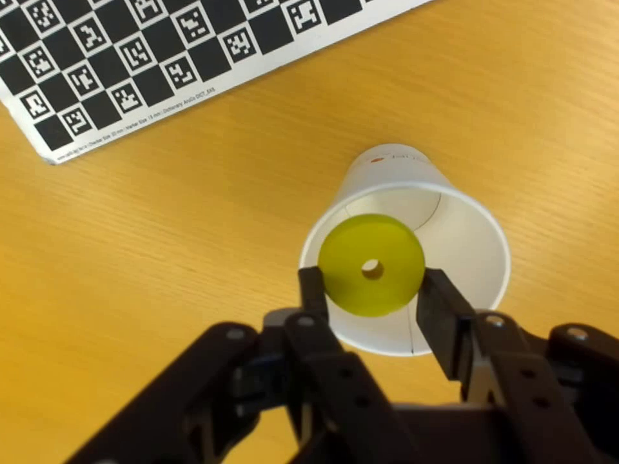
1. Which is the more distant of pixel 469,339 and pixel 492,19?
Pixel 492,19.
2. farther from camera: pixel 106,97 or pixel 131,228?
Pixel 131,228.
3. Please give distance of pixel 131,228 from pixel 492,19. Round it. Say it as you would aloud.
Eleven inches.
